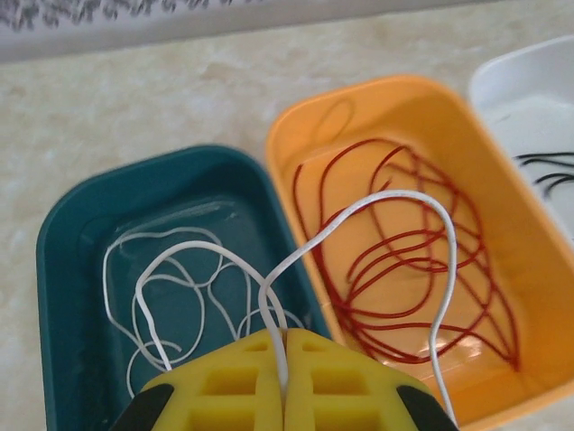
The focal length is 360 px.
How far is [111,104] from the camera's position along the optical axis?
0.363 m

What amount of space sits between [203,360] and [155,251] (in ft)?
0.786

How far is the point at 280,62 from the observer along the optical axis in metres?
0.383

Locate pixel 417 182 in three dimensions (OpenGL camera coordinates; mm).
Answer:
(116, 30, -318)

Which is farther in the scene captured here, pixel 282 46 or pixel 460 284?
pixel 282 46

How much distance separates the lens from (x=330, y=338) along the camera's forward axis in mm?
209

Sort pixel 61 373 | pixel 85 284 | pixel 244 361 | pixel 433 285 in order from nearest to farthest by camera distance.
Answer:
pixel 244 361 → pixel 61 373 → pixel 85 284 → pixel 433 285

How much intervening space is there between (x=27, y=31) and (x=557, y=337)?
536 mm

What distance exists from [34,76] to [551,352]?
531 mm

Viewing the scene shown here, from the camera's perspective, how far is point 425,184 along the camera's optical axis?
0.316 metres

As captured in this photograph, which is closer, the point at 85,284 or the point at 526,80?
the point at 85,284

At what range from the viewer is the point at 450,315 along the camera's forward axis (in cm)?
27.3

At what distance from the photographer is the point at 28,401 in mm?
253

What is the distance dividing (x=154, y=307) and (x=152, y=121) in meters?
0.186

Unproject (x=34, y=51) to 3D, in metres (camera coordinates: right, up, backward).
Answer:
(-0.274, 0.179, -0.379)

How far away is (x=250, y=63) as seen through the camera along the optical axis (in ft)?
1.256

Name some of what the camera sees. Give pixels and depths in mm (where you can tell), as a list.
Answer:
- orange bin (360, 89): 285 mm
- white cable (356, 205)
- teal bin (62, 269): 241 mm
- red cable (405, 260)

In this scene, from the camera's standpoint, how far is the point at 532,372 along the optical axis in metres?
0.236
